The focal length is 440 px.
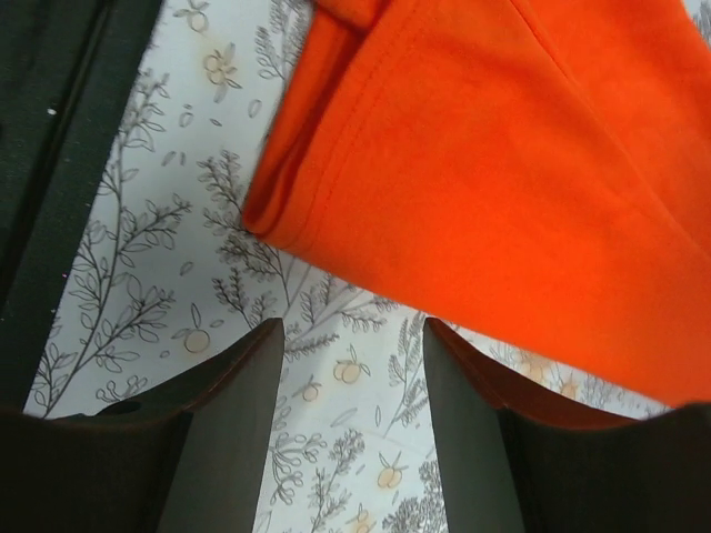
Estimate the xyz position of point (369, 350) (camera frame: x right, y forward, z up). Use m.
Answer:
(0.006, 0.198, -0.036)

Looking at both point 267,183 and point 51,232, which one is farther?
point 267,183

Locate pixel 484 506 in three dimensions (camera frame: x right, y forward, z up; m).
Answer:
(0.023, 0.077, -0.042)

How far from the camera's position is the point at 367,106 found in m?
0.163

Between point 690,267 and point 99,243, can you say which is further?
point 690,267

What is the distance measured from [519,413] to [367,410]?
5.66 inches

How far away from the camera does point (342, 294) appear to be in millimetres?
185

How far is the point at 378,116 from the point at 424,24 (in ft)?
0.124

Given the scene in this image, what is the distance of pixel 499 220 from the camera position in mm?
213

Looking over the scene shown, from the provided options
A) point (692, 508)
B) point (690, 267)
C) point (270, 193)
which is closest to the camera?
point (692, 508)

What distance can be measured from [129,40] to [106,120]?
2.5 centimetres

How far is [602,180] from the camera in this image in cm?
23.9

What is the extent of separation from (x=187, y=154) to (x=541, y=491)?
137 millimetres

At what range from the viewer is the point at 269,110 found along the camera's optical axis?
6.09 inches

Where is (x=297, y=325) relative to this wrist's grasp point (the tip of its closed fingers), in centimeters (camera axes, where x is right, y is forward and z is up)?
(-2.3, 2.9, -0.3)

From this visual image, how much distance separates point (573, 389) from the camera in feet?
0.923

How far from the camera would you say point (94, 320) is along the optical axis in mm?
143

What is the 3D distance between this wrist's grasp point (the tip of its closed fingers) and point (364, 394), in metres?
0.065

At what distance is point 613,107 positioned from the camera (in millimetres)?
237

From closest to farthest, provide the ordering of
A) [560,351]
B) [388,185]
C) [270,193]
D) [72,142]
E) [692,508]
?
1. [692,508]
2. [72,142]
3. [270,193]
4. [388,185]
5. [560,351]

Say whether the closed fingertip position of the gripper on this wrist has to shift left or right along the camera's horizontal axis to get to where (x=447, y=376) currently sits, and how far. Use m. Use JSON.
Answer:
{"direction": "right", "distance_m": 0.024}

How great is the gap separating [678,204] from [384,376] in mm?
238

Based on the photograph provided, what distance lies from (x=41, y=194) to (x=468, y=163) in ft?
0.530

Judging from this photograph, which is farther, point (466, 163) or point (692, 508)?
point (466, 163)

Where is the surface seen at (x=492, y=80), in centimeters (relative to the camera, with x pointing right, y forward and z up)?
(5.9, 18.7, 8.2)

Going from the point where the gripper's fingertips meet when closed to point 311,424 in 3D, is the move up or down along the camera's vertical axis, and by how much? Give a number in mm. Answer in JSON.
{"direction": "down", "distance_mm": 48}

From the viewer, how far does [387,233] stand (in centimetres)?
18.2
